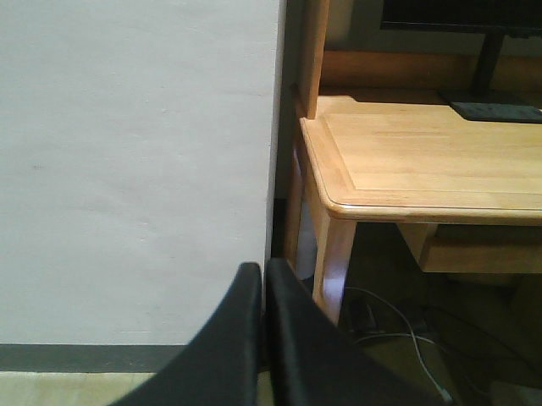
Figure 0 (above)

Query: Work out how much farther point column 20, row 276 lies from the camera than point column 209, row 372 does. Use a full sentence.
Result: Subtracting the depth of point column 209, row 372 from that of point column 20, row 276 gives 881 mm.
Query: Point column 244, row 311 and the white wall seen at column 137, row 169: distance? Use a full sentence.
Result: The actual distance between point column 244, row 311 and the white wall seen at column 137, row 169 is close to 772 mm.
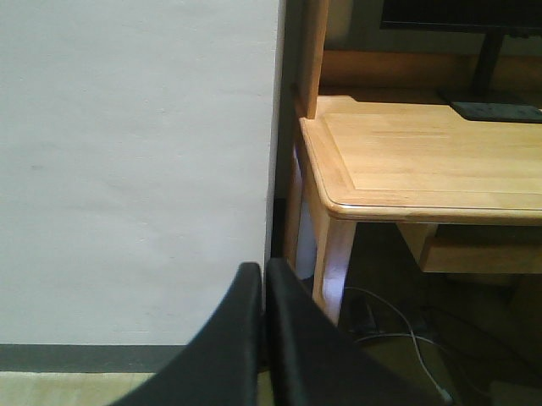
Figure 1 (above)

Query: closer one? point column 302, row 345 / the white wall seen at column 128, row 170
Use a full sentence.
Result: Of point column 302, row 345 and the white wall seen at column 128, row 170, the lower depth value goes to point column 302, row 345.
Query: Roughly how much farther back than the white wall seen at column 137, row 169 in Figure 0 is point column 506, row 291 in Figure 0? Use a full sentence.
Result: Point column 506, row 291 in Figure 0 is farther from the camera than the white wall seen at column 137, row 169 in Figure 0 by 672 mm.
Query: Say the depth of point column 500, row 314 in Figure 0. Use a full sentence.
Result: From the lens, point column 500, row 314 in Figure 0 is about 1396 mm away.
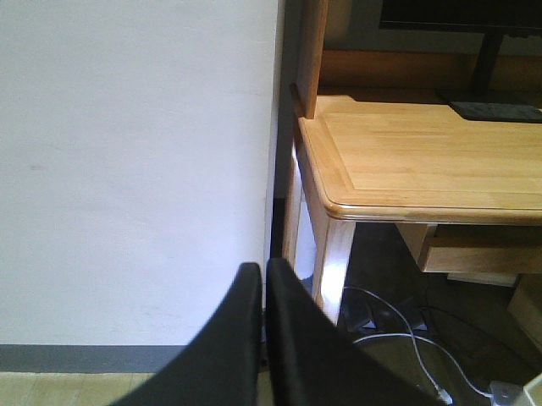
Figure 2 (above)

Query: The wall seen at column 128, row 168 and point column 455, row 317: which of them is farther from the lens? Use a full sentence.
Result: Of the wall seen at column 128, row 168 and point column 455, row 317, the more distant from the viewpoint is point column 455, row 317.
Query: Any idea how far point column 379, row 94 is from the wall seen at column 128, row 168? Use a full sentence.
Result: Going straight from point column 379, row 94 to the wall seen at column 128, row 168 covers 555 mm.
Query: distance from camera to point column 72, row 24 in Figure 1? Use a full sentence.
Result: The picture puts point column 72, row 24 in Figure 1 at a depth of 672 mm.
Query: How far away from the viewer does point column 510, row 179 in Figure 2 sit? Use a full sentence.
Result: The z-distance from the camera to point column 510, row 179 in Figure 2 is 597 mm.
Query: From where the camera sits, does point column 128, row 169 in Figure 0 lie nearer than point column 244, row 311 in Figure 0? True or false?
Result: False
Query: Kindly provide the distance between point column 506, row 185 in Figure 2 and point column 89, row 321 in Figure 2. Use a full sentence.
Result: The vector from point column 506, row 185 in Figure 2 to point column 89, row 321 in Figure 2 has a length of 937 mm.
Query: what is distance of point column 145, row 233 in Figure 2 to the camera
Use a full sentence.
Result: The z-distance from the camera to point column 145, row 233 in Figure 2 is 894 mm.
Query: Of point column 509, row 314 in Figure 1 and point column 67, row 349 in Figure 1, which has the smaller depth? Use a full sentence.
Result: Measured from the camera, the closer of point column 509, row 314 in Figure 1 and point column 67, row 349 in Figure 1 is point column 67, row 349 in Figure 1.
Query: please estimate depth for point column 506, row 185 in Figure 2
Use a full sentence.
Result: From the lens, point column 506, row 185 in Figure 2 is about 582 mm away.
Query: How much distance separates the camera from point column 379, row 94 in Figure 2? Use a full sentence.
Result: Point column 379, row 94 in Figure 2 has a depth from the camera of 921 mm.
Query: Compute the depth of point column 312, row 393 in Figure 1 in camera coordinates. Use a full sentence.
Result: Point column 312, row 393 in Figure 1 is at a depth of 60 mm.
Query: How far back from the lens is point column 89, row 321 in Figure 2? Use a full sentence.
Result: Point column 89, row 321 in Figure 2 is at a depth of 1026 mm.
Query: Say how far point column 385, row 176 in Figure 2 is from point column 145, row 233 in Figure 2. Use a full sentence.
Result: Taking depth into account, point column 385, row 176 in Figure 2 and point column 145, row 233 in Figure 2 are 532 mm apart.
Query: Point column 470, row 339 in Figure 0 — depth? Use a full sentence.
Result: The distance between the lens and point column 470, row 339 in Figure 0 is 1303 mm.
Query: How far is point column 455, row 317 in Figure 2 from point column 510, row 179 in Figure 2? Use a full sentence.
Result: The 3D distance between point column 455, row 317 in Figure 2 and point column 510, row 179 in Figure 2 comes to 928 mm.
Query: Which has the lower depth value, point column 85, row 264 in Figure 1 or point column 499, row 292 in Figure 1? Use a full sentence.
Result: Of point column 85, row 264 in Figure 1 and point column 499, row 292 in Figure 1, the shallower in depth is point column 85, row 264 in Figure 1.
